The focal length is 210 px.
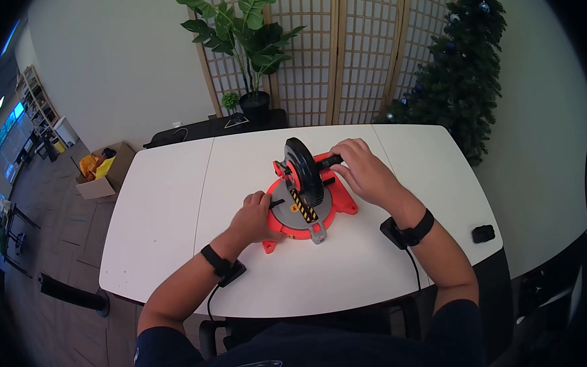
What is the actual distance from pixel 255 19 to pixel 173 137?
3.015 feet

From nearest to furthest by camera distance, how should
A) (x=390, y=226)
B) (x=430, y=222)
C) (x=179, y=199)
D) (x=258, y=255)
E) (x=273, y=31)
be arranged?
(x=430, y=222) → (x=390, y=226) → (x=258, y=255) → (x=179, y=199) → (x=273, y=31)

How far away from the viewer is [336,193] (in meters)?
0.512

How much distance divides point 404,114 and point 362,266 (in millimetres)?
993

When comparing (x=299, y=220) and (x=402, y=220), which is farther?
(x=299, y=220)

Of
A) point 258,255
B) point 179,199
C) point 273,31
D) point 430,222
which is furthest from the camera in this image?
point 273,31

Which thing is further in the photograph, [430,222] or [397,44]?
[397,44]

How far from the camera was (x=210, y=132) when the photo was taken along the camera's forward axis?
1171 mm

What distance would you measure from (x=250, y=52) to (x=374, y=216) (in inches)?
35.01

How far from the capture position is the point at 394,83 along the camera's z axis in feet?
3.909

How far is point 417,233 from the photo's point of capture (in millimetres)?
294

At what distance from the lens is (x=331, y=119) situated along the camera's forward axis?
1398mm

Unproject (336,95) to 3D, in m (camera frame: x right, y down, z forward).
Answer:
(0.289, -0.584, 1.252)

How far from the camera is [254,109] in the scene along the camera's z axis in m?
1.160

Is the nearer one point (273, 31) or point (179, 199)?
point (179, 199)

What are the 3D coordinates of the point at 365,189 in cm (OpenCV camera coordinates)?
(11.6, 1.0, 31.8)

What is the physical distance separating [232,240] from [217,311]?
8.57 inches

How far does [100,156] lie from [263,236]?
206.1 centimetres

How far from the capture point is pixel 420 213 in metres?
0.295

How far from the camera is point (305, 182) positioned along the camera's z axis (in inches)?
14.60

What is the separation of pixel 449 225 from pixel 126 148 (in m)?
2.097

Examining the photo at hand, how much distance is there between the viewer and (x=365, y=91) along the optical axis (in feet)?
4.061

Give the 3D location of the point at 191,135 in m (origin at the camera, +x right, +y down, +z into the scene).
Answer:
(-0.671, -0.310, 1.203)
